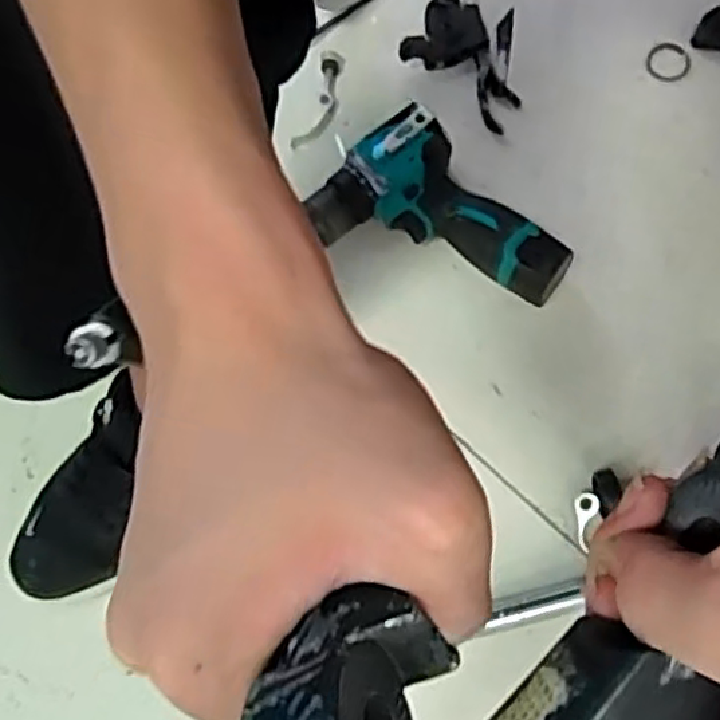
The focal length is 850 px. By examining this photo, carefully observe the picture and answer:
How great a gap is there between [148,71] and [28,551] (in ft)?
1.722

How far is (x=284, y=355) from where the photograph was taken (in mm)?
183

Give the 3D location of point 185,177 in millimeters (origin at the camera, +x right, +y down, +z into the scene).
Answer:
(-36, -38, 187)

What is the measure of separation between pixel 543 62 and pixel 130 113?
68.8 centimetres

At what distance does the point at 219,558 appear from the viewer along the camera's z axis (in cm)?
17.3

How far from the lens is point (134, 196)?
19.6 cm

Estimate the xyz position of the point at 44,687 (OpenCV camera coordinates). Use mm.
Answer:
(-230, 243, 643)

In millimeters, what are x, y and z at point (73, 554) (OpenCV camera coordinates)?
(-196, 136, 606)

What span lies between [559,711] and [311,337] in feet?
0.303

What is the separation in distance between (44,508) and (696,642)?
1.898ft

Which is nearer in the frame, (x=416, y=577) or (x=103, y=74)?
(x=416, y=577)

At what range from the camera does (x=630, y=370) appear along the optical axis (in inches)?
26.91

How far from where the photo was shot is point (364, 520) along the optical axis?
166mm

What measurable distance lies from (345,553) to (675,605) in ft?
0.211

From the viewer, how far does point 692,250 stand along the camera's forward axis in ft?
2.359

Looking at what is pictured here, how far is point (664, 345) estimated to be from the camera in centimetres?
69.2

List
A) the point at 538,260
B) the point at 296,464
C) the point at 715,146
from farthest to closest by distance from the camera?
the point at 715,146
the point at 538,260
the point at 296,464

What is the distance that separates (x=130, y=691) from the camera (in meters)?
0.640

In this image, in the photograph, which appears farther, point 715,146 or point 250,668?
point 715,146

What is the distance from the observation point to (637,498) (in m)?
0.186

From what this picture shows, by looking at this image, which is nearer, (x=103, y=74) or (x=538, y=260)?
(x=103, y=74)

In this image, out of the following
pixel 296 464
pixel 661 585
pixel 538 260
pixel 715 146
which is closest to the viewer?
pixel 661 585
